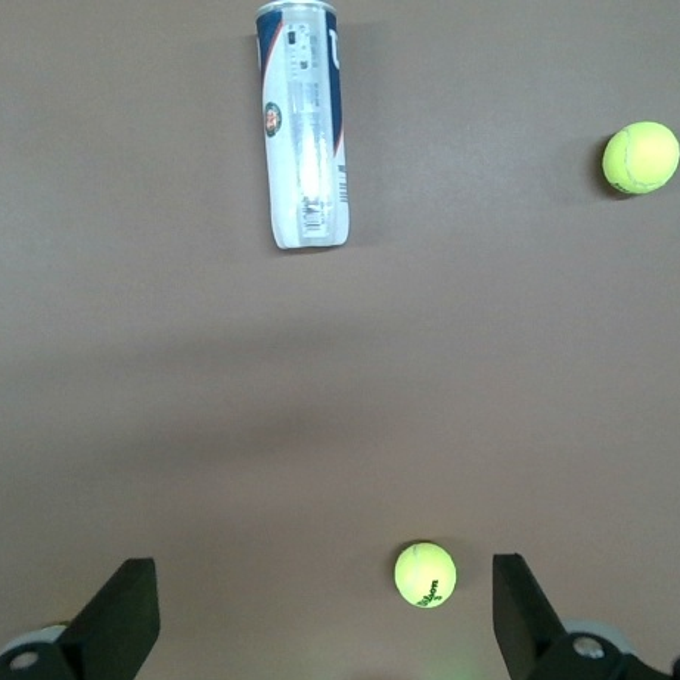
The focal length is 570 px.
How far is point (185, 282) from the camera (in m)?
0.603
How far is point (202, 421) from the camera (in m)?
0.635
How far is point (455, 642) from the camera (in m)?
0.693
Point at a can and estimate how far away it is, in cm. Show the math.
Position in the image: (298, 59)
Edges: (265, 126), (341, 120)
Apparent span = sqrt((341 - 265)^2 + (126 - 120)^2) = 76 px
Actual span: about 6.9 cm
Distance from the camera = focal length * actual span / apparent span = 570 * 6.9 / 76 = 51.8 cm
